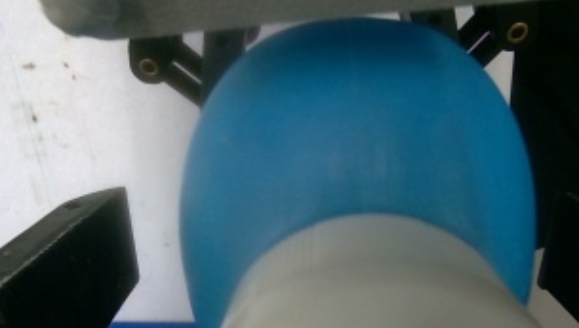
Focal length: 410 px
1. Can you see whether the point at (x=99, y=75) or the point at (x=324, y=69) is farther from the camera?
the point at (x=99, y=75)
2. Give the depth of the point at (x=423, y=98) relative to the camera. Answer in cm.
7.3 centimetres
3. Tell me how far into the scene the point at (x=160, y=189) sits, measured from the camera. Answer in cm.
26.8 centimetres
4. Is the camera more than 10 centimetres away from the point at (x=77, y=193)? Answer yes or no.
yes
